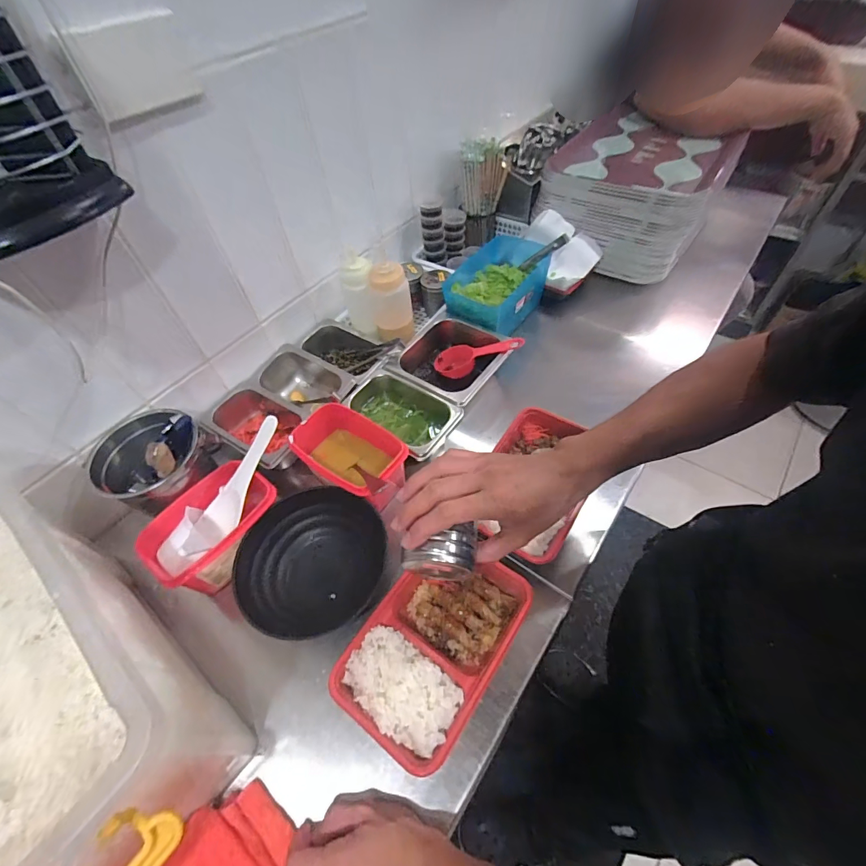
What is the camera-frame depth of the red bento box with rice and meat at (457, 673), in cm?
47.3
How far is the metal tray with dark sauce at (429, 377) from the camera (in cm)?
72.8
